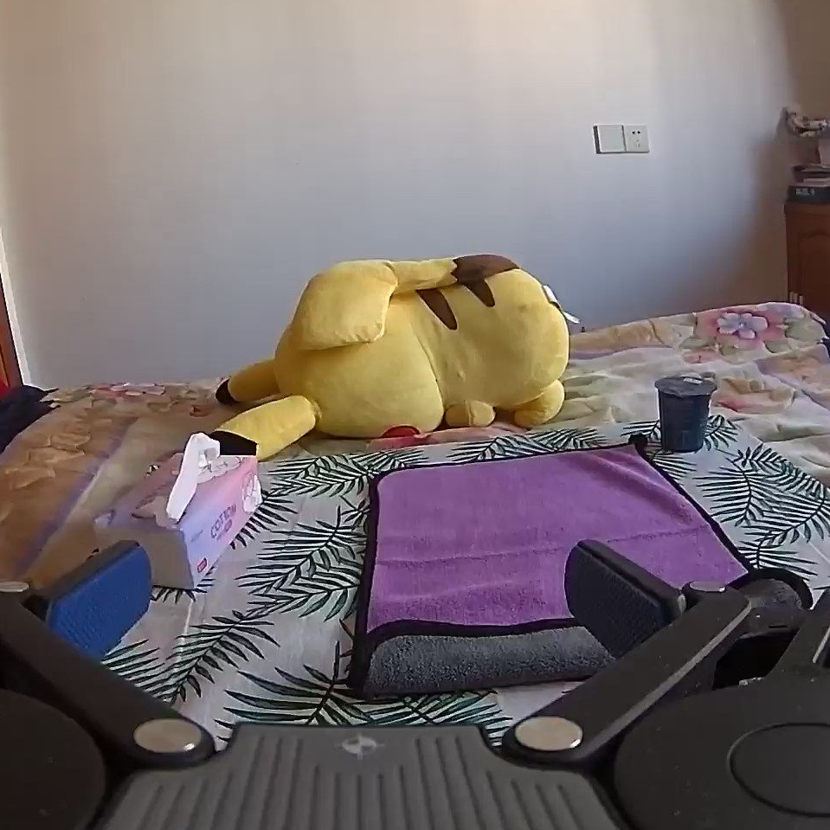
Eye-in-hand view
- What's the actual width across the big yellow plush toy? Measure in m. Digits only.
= 0.210
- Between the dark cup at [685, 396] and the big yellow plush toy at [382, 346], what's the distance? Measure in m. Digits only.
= 0.354
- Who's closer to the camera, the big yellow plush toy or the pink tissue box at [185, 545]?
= pink tissue box
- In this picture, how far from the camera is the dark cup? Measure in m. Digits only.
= 0.584
